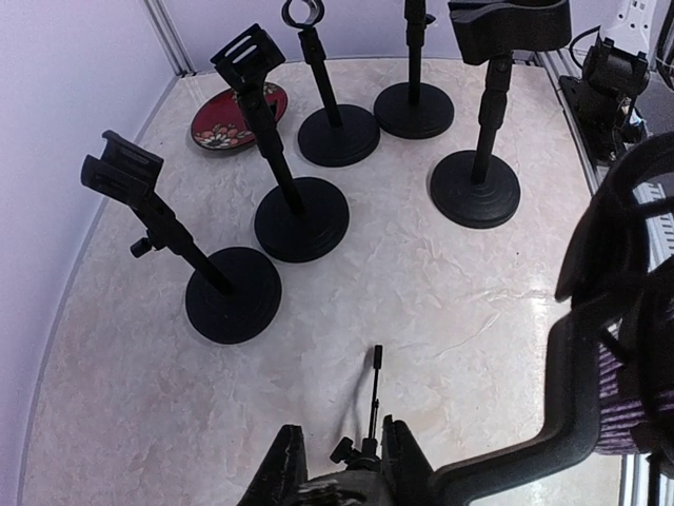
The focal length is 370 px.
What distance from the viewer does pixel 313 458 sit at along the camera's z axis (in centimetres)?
30.7

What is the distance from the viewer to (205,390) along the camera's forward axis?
0.354 metres

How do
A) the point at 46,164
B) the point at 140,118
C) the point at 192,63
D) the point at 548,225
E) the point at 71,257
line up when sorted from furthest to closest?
1. the point at 192,63
2. the point at 140,118
3. the point at 71,257
4. the point at 46,164
5. the point at 548,225

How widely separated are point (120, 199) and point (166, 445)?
10.49 inches

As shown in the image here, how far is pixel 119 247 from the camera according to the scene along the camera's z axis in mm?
467

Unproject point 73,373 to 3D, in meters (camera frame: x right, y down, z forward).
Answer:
(-0.345, 0.156, 0.382)

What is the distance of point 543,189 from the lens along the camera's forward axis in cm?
40.9

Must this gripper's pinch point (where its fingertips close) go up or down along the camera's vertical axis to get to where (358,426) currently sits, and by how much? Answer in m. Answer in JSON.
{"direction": "down", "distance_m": 0.108}

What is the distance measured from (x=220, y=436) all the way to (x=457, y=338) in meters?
0.254

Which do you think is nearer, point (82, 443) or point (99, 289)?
point (82, 443)

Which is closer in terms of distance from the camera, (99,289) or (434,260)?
(434,260)

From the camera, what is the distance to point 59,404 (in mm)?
363

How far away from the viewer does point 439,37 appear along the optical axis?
59.8cm

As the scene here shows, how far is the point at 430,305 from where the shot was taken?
365mm

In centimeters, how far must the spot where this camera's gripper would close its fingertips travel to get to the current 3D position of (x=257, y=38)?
26.0

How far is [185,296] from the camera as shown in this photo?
411 mm

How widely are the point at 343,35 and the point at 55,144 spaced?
540 millimetres

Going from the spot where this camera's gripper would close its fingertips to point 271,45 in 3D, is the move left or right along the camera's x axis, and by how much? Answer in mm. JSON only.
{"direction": "left", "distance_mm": 51}

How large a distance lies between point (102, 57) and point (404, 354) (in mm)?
652

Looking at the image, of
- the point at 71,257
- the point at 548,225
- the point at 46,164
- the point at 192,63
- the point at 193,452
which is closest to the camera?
the point at 193,452

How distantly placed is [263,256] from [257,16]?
1.663 feet

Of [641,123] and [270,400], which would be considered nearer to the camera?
[270,400]

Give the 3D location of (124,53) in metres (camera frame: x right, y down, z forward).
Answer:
(-0.391, -0.368, 0.536)

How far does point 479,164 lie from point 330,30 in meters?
0.441

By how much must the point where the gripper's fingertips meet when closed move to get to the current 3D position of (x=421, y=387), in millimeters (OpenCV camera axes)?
(77, 74, 233)

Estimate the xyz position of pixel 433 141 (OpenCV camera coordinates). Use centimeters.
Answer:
(12.6, -14.9, 47.0)

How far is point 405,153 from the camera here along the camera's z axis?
466 mm
